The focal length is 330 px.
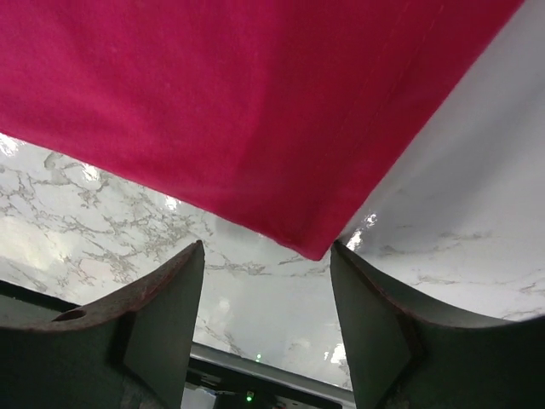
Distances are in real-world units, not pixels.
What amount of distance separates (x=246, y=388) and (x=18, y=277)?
233mm

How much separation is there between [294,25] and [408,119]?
40 mm

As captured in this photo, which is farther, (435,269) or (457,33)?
(435,269)

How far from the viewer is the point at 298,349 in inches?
10.12

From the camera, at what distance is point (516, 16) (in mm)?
73

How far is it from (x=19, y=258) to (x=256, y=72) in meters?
0.25

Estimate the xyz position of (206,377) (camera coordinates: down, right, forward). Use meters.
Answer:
(0.183, -0.068, 0.352)

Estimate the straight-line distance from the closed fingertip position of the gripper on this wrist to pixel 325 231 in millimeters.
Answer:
29

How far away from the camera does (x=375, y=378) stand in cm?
8.4

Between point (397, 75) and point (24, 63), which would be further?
point (24, 63)

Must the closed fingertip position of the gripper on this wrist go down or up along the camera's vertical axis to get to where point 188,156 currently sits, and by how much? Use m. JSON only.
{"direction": "up", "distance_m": 0.039}

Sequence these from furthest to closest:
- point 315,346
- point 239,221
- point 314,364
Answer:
point 314,364 → point 315,346 → point 239,221

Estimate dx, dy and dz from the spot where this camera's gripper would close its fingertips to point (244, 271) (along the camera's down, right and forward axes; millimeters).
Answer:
(16, -12, 34)

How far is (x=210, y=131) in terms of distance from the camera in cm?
11.1

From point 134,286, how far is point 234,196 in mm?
51

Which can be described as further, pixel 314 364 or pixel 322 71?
pixel 314 364

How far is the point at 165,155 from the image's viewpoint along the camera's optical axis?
12.3 cm

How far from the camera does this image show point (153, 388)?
0.08m

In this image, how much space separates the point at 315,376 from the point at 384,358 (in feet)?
0.82

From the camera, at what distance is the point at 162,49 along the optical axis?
0.305 feet

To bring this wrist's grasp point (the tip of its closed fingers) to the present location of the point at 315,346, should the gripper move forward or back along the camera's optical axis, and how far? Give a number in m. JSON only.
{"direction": "forward", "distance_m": 0.096}

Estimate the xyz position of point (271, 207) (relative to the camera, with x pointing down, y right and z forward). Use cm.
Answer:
(0.1, 0.0, 13.2)

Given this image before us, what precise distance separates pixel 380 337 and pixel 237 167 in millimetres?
72

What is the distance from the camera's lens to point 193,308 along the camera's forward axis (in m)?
0.12

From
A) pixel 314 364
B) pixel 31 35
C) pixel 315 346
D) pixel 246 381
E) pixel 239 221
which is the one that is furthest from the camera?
pixel 246 381

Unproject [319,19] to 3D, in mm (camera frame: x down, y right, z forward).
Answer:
(-44, 12, 78)

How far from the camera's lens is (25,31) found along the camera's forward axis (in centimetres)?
9.7
